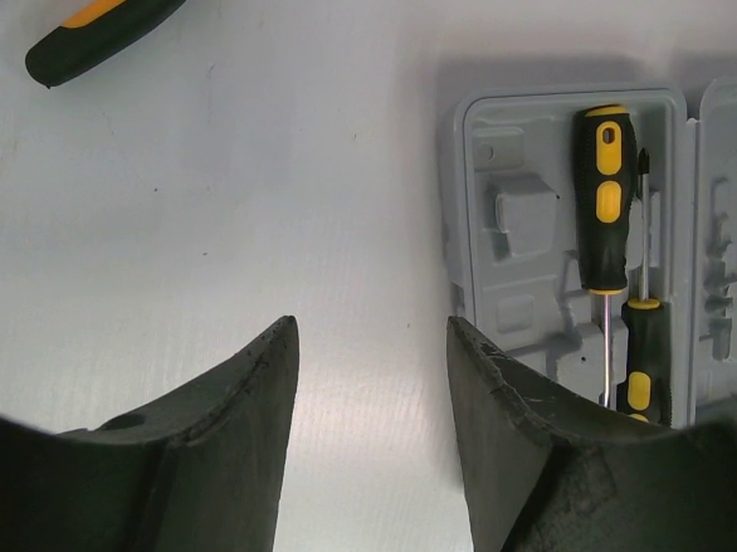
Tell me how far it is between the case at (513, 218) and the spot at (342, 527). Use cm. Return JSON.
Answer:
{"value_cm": 16.2}
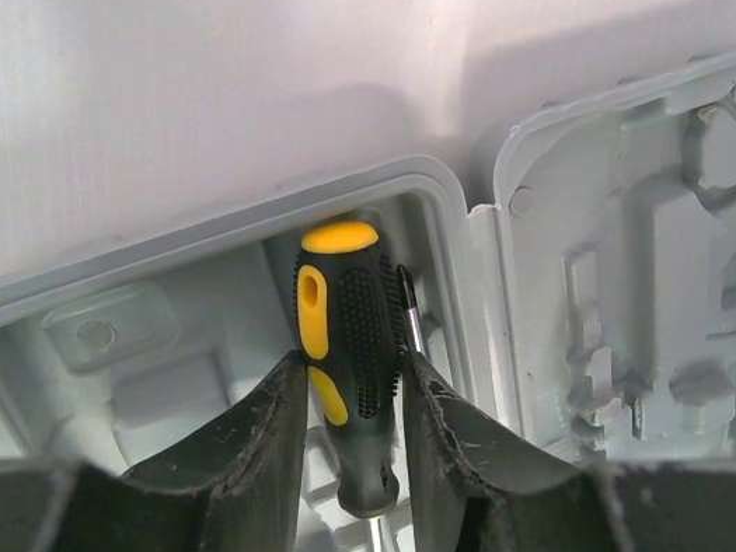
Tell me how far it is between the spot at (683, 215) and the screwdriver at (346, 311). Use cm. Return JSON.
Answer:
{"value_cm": 11.5}
